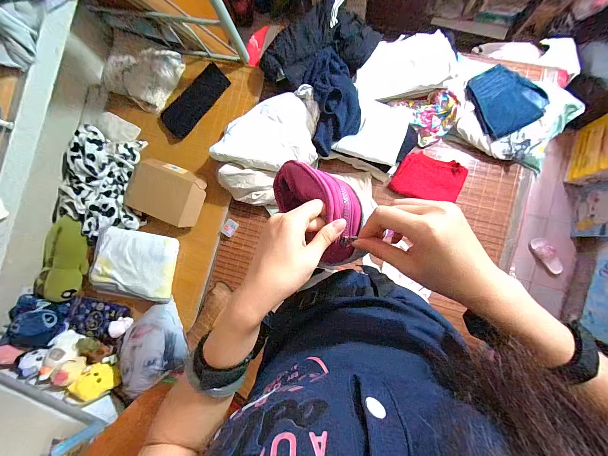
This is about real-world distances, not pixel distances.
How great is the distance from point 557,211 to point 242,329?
2105mm

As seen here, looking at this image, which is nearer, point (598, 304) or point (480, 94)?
point (480, 94)

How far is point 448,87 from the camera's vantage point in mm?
1203

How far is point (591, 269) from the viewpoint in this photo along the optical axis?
1.44m

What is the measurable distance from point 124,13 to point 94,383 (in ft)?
6.19

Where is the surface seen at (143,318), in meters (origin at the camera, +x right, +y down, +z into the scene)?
(-0.843, 0.476, 1.379)

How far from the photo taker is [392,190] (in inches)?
51.91

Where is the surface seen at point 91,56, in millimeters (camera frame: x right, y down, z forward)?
(-1129, -915, 1398)

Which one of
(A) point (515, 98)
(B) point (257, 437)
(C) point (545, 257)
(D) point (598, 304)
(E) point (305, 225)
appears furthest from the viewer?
(C) point (545, 257)

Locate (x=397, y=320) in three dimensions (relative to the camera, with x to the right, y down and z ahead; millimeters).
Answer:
(119, 117, 332)

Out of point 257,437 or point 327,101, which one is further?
point 327,101

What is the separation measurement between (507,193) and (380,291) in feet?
4.05

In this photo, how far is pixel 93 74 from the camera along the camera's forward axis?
1.44 metres

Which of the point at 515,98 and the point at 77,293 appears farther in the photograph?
the point at 77,293

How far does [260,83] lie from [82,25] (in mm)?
900

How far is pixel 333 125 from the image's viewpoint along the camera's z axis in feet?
3.92

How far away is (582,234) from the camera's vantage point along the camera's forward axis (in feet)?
4.96

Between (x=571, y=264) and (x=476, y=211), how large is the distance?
82.4cm

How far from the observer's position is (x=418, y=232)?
233 millimetres

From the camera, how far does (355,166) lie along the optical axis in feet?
4.26

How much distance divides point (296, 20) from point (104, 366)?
2065mm

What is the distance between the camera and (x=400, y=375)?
225mm

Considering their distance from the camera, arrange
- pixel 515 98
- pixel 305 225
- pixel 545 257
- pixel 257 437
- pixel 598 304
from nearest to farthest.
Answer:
pixel 257 437, pixel 305 225, pixel 515 98, pixel 598 304, pixel 545 257
